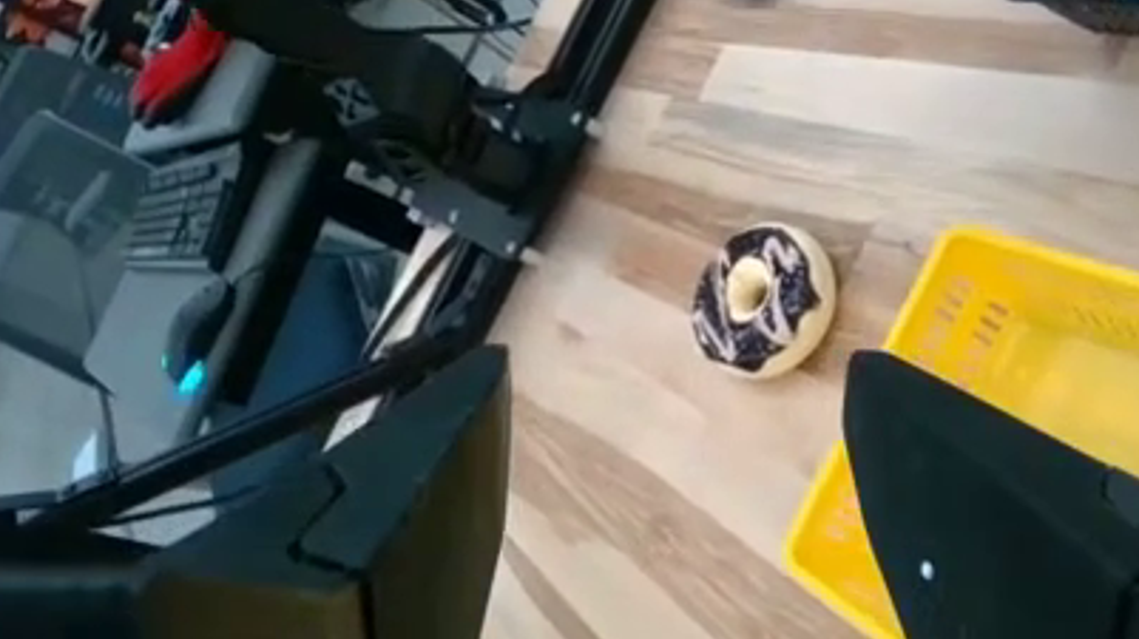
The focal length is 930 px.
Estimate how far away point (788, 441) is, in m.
0.459
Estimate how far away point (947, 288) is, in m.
0.370
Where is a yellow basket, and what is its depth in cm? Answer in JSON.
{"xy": [1083, 342], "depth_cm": 36.8}
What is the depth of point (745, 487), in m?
0.466
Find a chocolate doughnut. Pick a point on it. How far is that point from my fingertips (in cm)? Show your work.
Where the fingertips would meet: at (684, 385), depth ≈ 10.9 cm
Chocolate doughnut: at (768, 291), depth ≈ 47.0 cm
Forward = object depth − fingertip depth = 47.0 − 10.9 = 36.1 cm
Right of the fingertips ≈ 7.8 cm
Down from the fingertips ≈ 1.3 cm
Straight-line distance = √(forward² + right² + down²) = √(36.1² + 7.8² + 1.3²) = 37.0 cm
